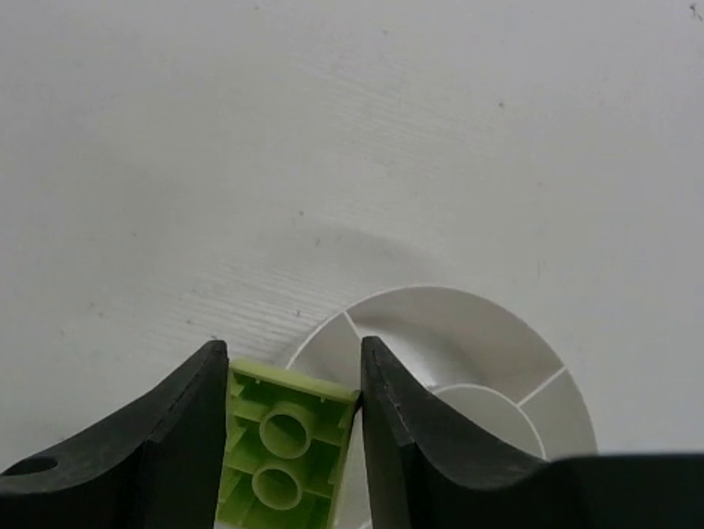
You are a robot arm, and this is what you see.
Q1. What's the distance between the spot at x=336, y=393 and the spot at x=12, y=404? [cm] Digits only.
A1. 20.9

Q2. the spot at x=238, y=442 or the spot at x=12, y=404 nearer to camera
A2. spot at x=238, y=442

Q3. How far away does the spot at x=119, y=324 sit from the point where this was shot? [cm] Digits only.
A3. 29.8

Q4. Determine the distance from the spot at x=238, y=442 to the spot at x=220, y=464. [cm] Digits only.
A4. 2.3

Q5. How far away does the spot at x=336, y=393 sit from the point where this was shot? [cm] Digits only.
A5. 14.6

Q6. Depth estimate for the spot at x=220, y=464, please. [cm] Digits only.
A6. 12.4

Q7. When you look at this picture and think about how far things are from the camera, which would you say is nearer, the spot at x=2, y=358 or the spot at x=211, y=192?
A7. spot at x=2, y=358

